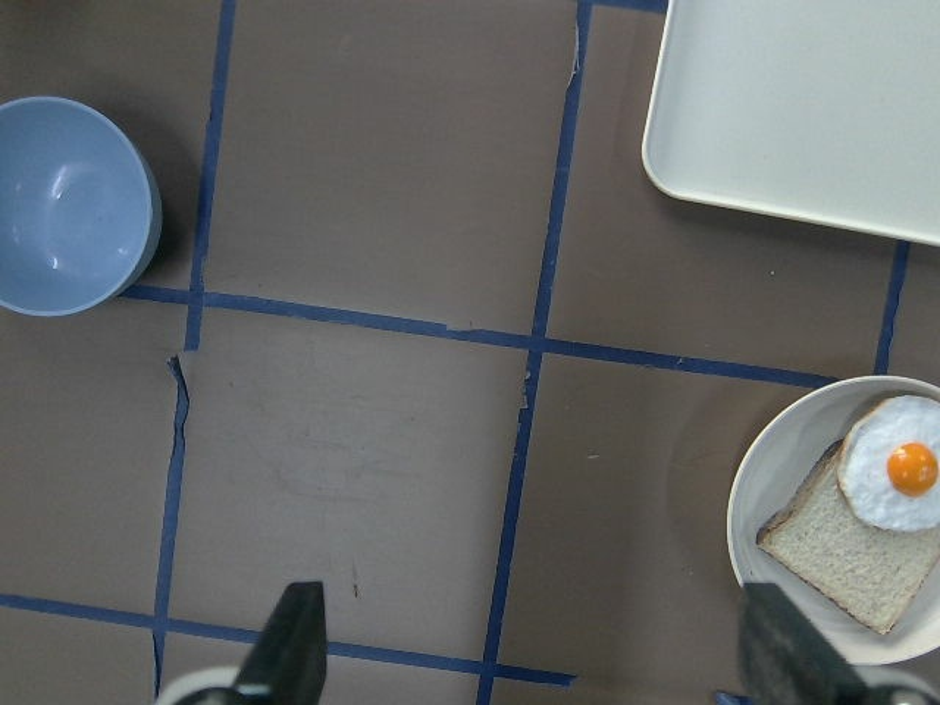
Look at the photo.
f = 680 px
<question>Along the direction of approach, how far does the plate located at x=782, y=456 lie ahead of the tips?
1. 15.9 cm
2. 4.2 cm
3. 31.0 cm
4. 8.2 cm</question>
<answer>3</answer>
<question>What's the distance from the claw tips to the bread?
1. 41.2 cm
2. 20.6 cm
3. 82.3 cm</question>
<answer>1</answer>
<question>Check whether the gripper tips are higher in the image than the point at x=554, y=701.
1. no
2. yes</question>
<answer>2</answer>
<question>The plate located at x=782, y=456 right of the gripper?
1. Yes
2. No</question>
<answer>1</answer>
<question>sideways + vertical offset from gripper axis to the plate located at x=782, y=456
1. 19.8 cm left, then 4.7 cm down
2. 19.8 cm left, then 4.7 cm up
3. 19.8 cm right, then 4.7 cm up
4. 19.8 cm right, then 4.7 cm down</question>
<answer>4</answer>
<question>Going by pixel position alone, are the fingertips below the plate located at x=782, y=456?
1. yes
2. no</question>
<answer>1</answer>
